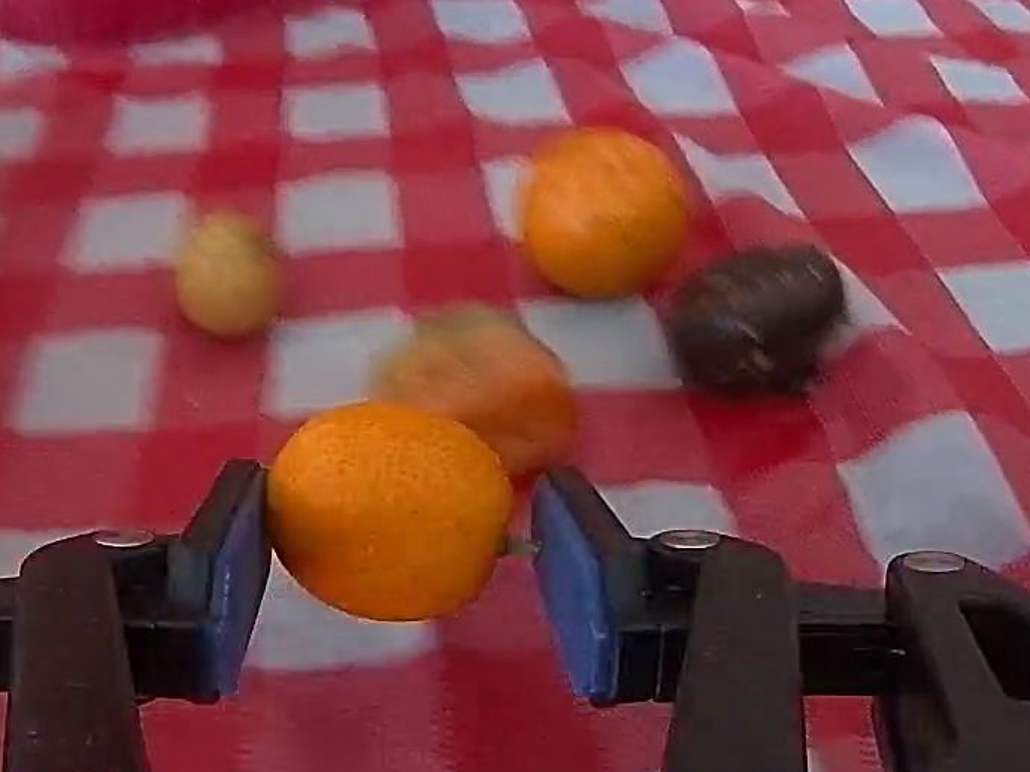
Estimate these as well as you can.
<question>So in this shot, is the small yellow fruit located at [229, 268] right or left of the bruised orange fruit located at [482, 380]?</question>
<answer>left</answer>
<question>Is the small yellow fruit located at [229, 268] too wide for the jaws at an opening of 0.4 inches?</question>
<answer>Yes</answer>
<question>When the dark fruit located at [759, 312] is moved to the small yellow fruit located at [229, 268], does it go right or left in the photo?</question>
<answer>left</answer>
